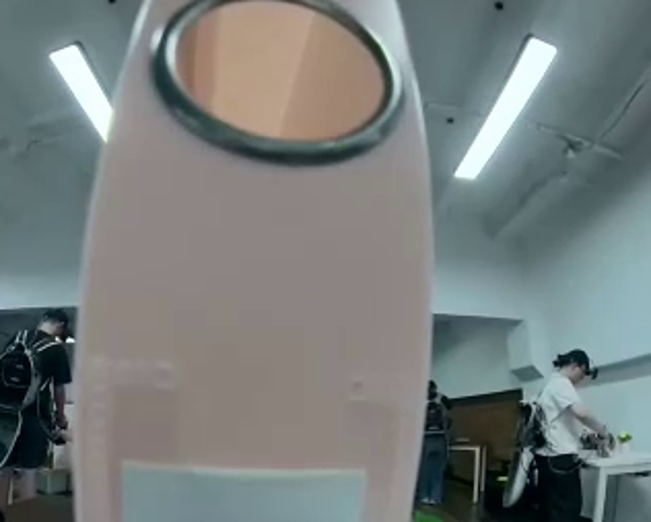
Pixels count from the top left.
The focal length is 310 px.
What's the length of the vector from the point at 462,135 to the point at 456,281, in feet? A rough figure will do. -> I'd say 5 feet.
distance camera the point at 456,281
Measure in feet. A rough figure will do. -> Close to 11 feet.
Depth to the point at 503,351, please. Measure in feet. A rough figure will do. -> 12 feet, roughly.
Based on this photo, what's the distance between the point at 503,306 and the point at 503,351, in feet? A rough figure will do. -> Roughly 3 feet.
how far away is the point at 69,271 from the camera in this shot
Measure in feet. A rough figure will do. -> Depth: 10 feet.
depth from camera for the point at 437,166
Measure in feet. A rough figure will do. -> It's about 10 feet away.
